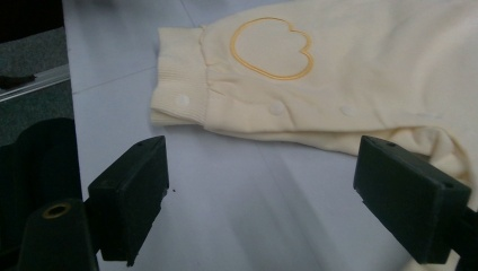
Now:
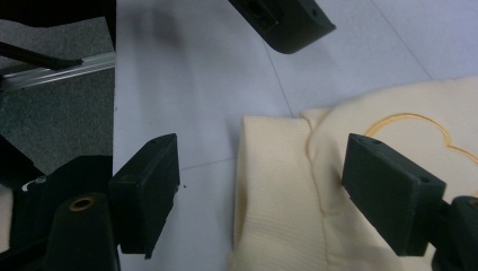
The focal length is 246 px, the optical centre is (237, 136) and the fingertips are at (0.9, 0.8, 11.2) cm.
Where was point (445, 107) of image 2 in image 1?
[292, 13]
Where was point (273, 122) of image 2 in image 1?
[178, 31]
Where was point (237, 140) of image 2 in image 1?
[158, 52]
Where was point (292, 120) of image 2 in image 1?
[192, 29]
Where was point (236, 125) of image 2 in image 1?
[155, 39]
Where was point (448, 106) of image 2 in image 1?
[294, 12]
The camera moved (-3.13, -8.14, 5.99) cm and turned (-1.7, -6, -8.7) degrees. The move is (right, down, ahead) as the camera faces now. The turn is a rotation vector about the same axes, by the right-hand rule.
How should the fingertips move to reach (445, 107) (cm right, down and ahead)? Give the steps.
Match in image 1: (292, 13)
Lens distortion: small
Without the rotation = (292, 13) rotated by (1.7, 6, 8.7) degrees = (341, 12)
Shift in x = 341 - 445 = -104 px
Pixels from centre = 341 - 237 = 104 px
Depth = (focal length × move right - pixels from centre × move ahead) / shift = (246 × (-3.13) - 104 × 5.99) / (-104) = (-769.98 - 622.96) / (-104) = -1392.94 / (-104) = 13.4 cm
Right of the camera ≈ 11.5 cm
Down from the camera ≈ -1.6 cm
Offset = (right, down, depth) - fingertips = (11.5, -1.6, 13.4) - (0.9, 0.8, 11.2) = (10.6, -2.4, 2.2) cm
Would the fingertips close on that exact spot? no
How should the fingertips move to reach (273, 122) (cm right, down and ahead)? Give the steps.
Match in image 1: (178, 31)
Lens distortion: small
Without the rotation = (178, 31) rotated by (1.7, 6, 8.7) degrees = (221, 18)
Shift in y = 18 - 122 = -104 px
Pixels from centre = 18 - 136 = -118 px
Depth = (focal length × move down - pixels from centre × move ahead) / shift = (246 × (-8.14) - (-118) × 5.99) / (-104) = (-2002.44 - (-706.82)) / (-104) = -1295.62 / (-104) = 12.5 cm
Right of the camera = (x - centre x) × depth / focal length = (273 - 237) × 12.5 / 246 = 1.8 cm
Down from the camera = (y - centre y) × depth / focal length = (122 - 136) × 12.5 / 246 = -0.7 cm
Offset = (right, down, depth) - fingertips = (1.8, -0.7, 12.5) - (0.9, 0.8, 11.2) = (0.9, -1.5, 1.3) cm
Would the fingertips close on that exact spot? no
